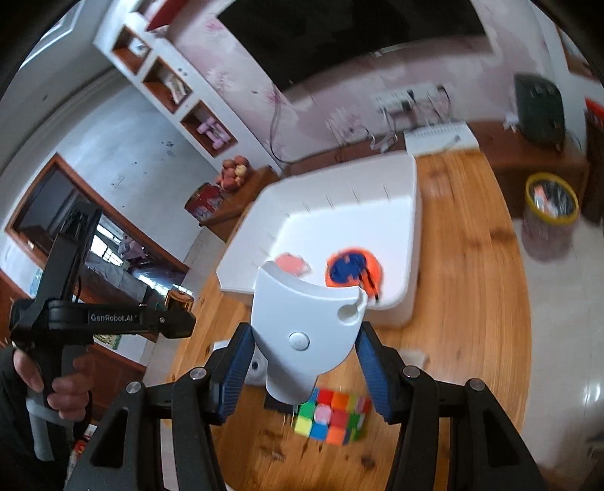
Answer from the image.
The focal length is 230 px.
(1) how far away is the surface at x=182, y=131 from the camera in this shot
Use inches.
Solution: It's 49.3 inches away.
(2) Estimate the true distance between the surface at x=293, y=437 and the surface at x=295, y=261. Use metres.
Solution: Looks like 0.282 metres.
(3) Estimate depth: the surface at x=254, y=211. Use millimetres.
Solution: Estimated at 456 millimetres.
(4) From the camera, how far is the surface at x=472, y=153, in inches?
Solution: The depth is 13.1 inches.
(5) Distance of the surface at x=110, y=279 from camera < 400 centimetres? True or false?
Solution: true
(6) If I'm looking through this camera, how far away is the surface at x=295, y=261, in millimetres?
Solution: Maybe 404 millimetres.
